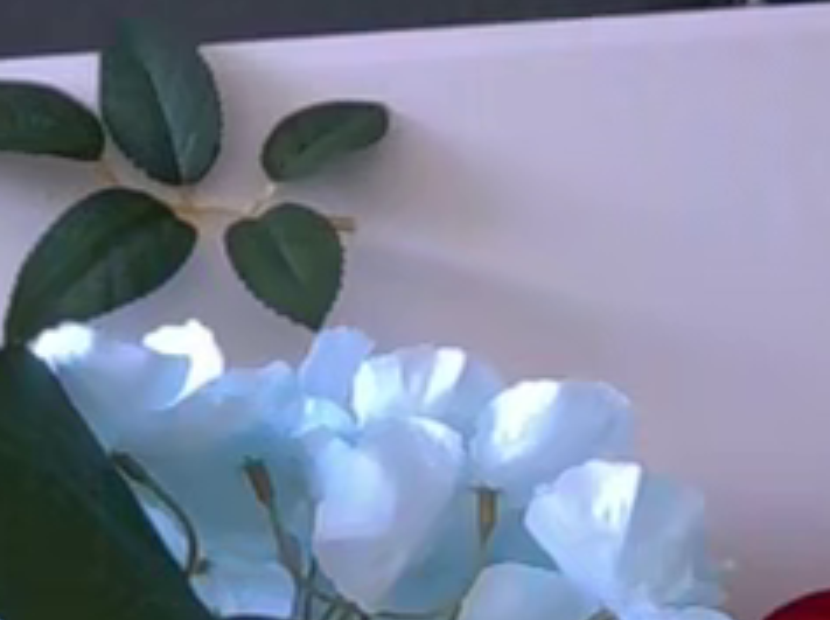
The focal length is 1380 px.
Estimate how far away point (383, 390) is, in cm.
27.0
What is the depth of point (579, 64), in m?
0.407
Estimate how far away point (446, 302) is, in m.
0.378
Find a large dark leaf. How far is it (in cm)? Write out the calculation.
Location: (103, 250)
Edges: (12, 293), (181, 217)
Size in the image = sqrt((181 - 12)**2 + (293 - 217)**2) = 185 px
Physical size ~ 4.9 cm
Depth = focal length * physical size / size in the image = 1380 * 4.9 / 185 = 36.6 cm
